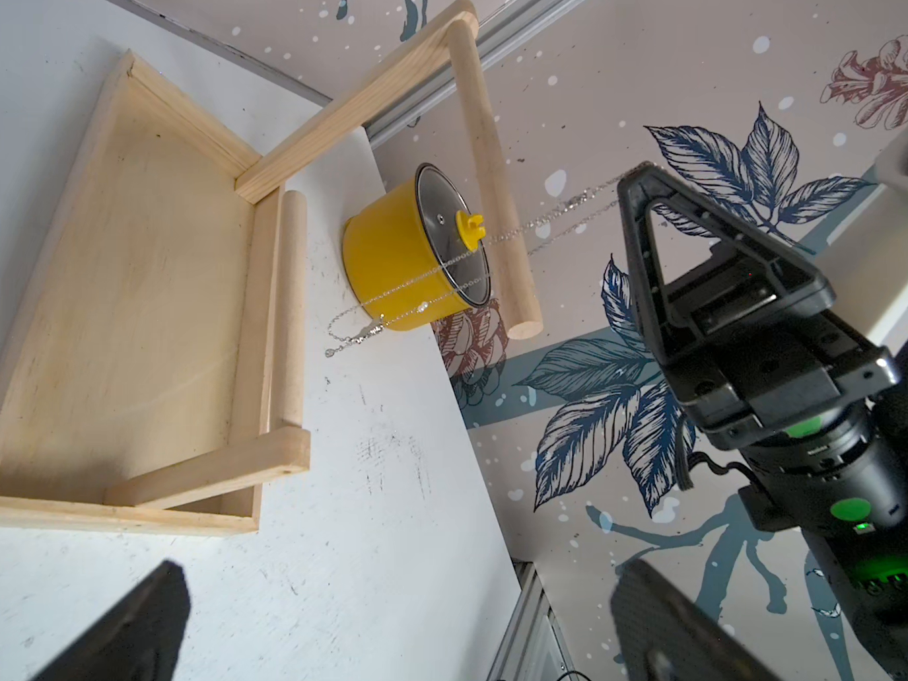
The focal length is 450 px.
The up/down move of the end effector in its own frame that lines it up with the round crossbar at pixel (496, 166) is 51 millimetres up.
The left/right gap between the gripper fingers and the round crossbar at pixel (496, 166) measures 53 millimetres right.
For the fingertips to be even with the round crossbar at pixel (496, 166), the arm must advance 192 millimetres.
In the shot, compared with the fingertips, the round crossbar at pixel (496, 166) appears higher.
